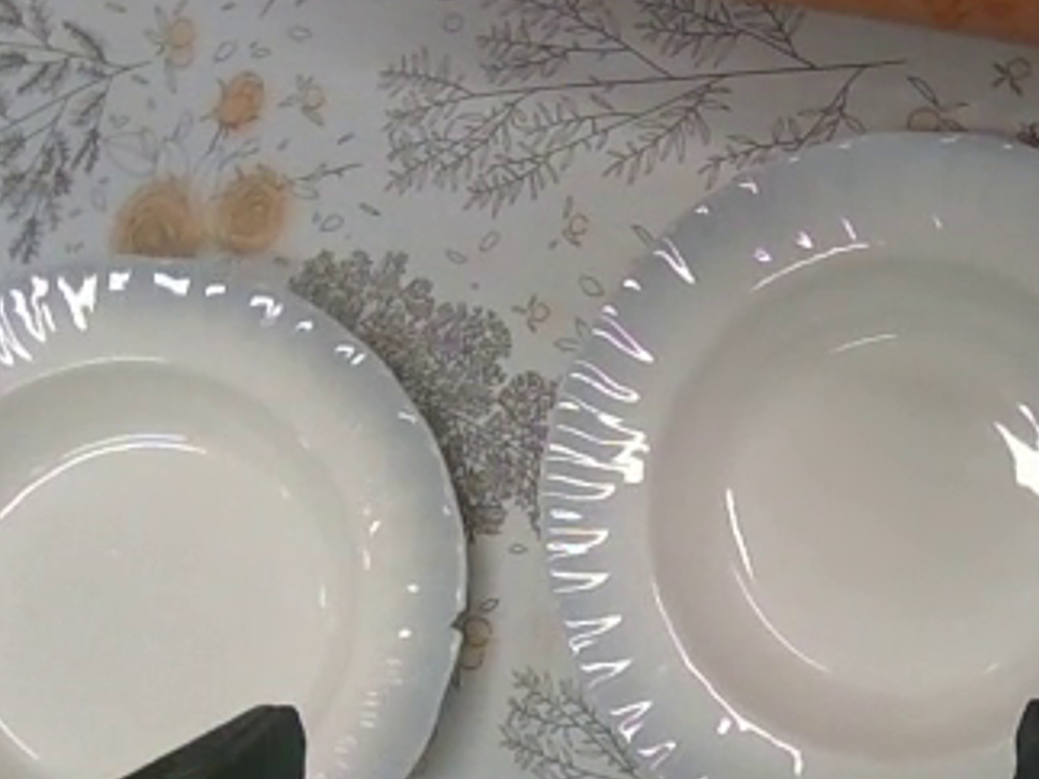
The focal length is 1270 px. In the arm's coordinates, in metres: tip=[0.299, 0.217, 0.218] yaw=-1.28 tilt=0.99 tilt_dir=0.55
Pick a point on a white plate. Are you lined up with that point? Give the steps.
White plate: at (915, 452)
Going straight down, the gripper lands at: (937, 693)
Gap right in the image ≈ -0.005 m
Gap up in the image ≈ 0.062 m
Image right, in the arm's axes = (cos(yaw), sin(yaw)) = (cos(-1.28), sin(-1.28)) = (0.287, -0.958)
Image up, in the arm's axes = (-sin(yaw), cos(yaw)) = (0.958, 0.287)
Move = gap right * image right + gap up * image up = -0.005 * (0.287, -0.958) + 0.062 * (0.958, 0.287) = (0.058, 0.023) m
Target = tip + move = (0.299, 0.217) + (0.058, 0.023) = (0.357, 0.240) m
Distance to move = sqrt(0.058^2 + 0.023^2) = 0.062 m
Lined up (within 0.02 m)? 0.062 >= 0.02, so no
